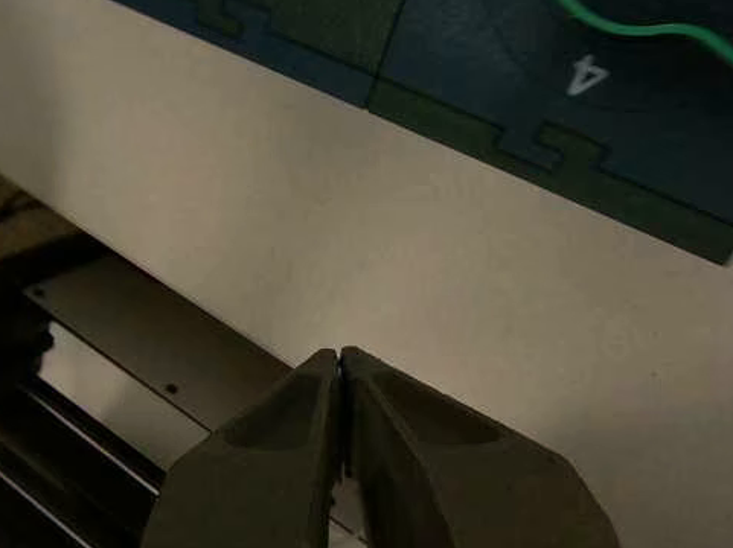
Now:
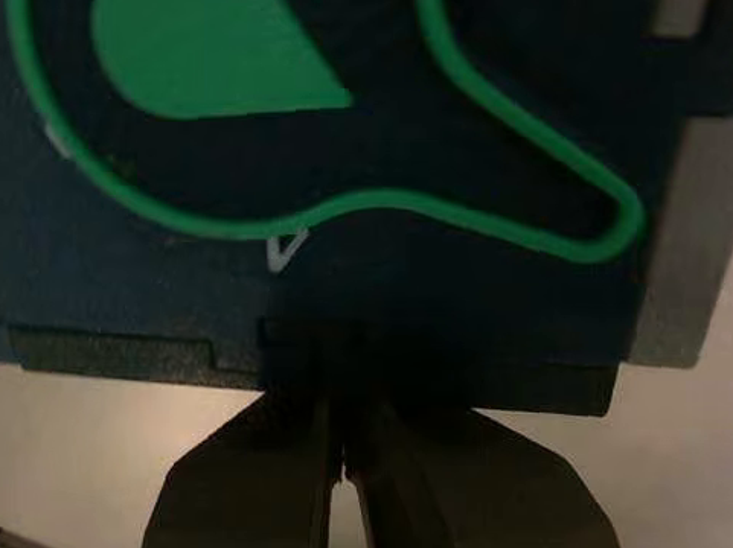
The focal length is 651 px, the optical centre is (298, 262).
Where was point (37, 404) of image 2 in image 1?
[383, 231]
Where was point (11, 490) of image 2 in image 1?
[327, 327]
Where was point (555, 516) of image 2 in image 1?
on the gripper
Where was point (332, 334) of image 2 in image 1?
moved
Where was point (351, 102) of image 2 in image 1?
moved
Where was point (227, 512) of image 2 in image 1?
on the gripper
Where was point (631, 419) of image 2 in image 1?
out of view
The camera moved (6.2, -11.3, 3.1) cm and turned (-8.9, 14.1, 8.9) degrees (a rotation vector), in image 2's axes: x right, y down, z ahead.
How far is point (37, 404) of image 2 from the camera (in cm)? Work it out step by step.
Match in image 1: (383, 231)
Lens distortion: small
With the camera's turn undone = (383, 231) rotated by (8.9, -14.1, -8.9) degrees = (208, 127)
Shift in y = 127 - 404 = -277 px
Pixels from centre = 127 - 262 = -135 px
Depth = (focal length · move down - pixels from centre · move ahead) / shift = (651 · (-11.3) - (-135) · 3.1) / (-277) = (-7356.3 - (-418.5)) / (-277) = -6937.8 / (-277) = 25.0 cm
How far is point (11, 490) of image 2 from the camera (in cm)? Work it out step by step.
Match in image 1: (327, 327)
Lens distortion: small
With the camera's turn undone = (327, 327) rotated by (8.9, -14.1, -8.9) degrees = (167, 233)
Shift in y = 233 - 490 = -257 px
Pixels from centre = 233 - 262 = -29 px
Depth = (focal length · move down - pixels from centre · move ahead) / shift = (651 · (-11.3) - (-29) · 3.1) / (-257) = (-7356.3 - (-89.9)) / (-257) = -7266.4 / (-257) = 28.3 cm
